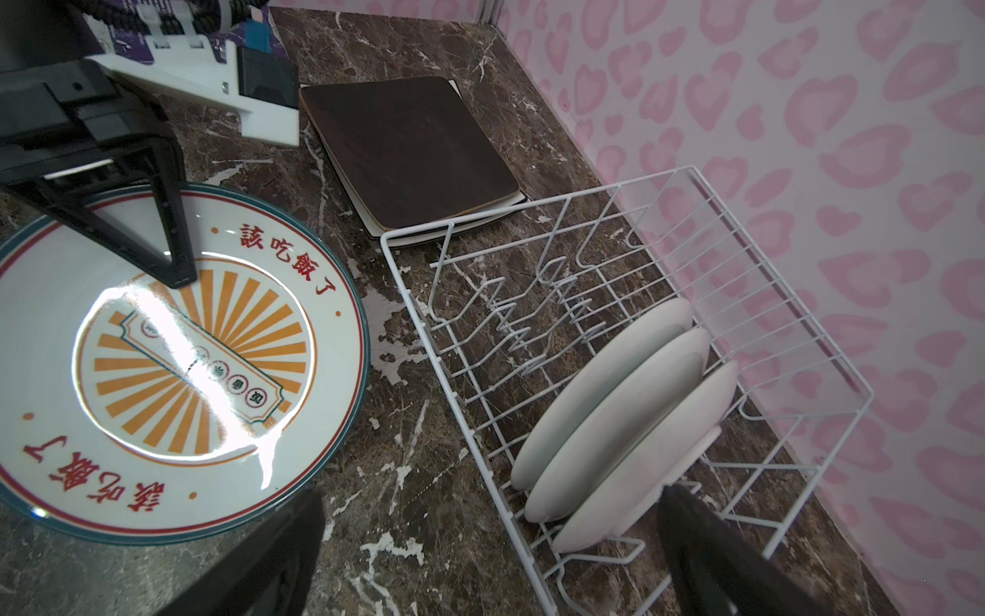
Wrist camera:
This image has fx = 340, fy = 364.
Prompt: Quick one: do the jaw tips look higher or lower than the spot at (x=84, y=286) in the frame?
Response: lower

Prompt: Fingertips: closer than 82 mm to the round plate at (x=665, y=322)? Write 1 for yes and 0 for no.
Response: 0

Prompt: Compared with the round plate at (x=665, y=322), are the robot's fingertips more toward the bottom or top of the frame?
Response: bottom

